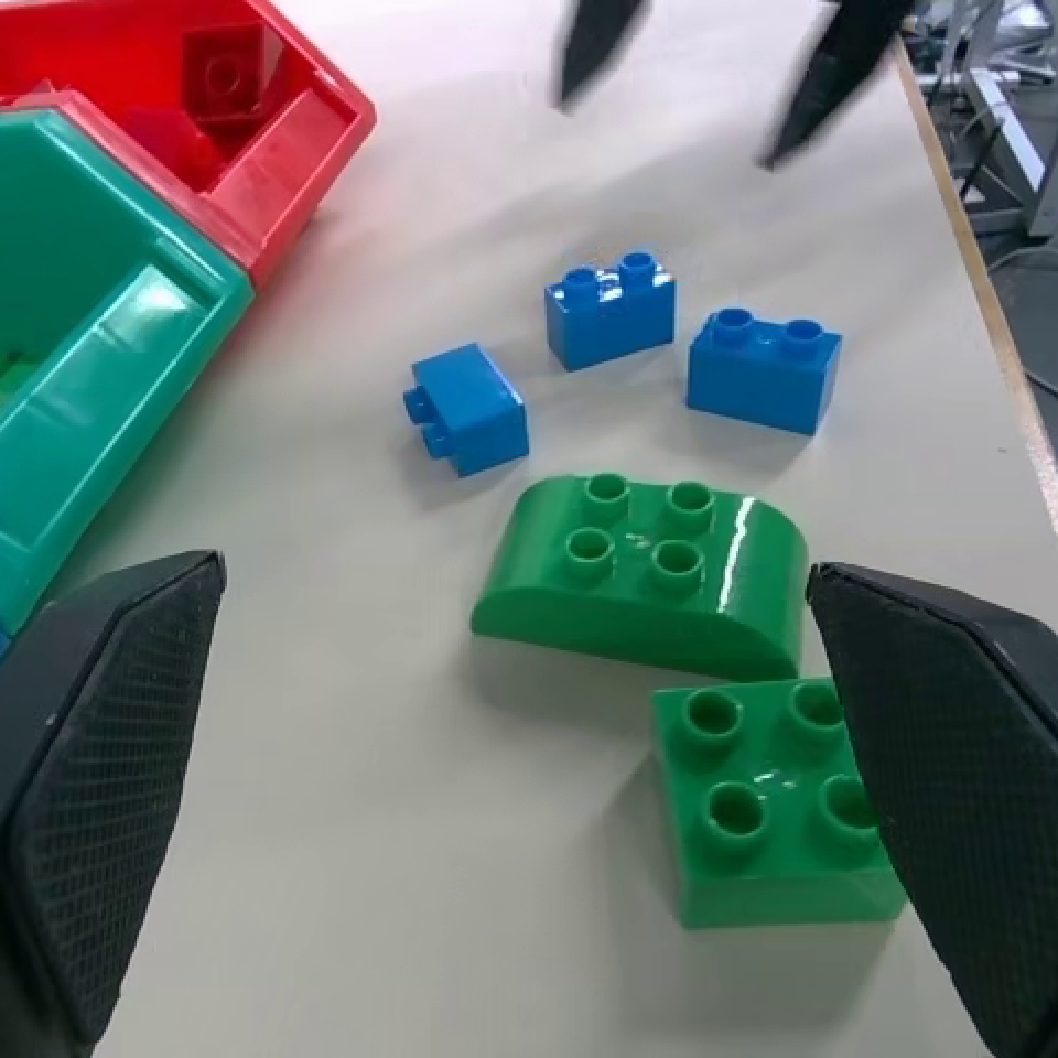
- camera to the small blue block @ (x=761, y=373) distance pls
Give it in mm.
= 210
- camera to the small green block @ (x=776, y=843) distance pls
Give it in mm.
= 125
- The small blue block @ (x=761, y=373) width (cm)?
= 2.4
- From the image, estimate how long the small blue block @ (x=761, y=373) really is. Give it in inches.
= 1.4
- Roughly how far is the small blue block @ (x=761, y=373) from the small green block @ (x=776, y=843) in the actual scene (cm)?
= 12.3
